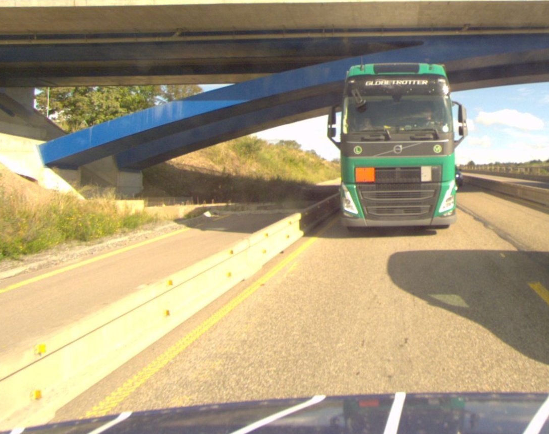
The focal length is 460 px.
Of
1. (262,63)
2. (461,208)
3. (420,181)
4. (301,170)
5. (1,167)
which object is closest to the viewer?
(420,181)

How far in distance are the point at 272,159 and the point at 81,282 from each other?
34.2 metres

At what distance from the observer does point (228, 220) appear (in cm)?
1518

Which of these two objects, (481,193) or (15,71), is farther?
(15,71)

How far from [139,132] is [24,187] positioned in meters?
4.34

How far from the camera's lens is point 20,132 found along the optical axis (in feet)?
84.5

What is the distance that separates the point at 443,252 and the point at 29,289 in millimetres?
6353

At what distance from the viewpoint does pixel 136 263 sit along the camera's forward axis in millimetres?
9290

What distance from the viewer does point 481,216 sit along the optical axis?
39.7ft

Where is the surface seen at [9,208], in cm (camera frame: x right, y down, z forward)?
(-541, -28, 1196)

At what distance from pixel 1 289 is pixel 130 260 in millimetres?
1980

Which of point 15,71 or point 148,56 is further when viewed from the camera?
point 15,71

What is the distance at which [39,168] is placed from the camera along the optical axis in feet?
70.3

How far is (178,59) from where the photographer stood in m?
21.8

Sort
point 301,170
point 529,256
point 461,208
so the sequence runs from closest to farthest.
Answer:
point 529,256 < point 461,208 < point 301,170

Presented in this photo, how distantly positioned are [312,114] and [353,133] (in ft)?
48.0

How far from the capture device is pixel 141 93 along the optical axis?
8622 cm

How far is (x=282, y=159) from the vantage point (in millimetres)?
45019

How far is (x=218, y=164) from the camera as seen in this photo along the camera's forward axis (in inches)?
1461

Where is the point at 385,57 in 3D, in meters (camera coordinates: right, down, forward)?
(4.50, -6.49, 17.68)

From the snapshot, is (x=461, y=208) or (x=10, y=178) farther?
(x=10, y=178)

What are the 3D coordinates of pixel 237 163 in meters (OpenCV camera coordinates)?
(-2.42, -4.31, 38.11)

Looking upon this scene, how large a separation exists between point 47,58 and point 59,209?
12.9 m
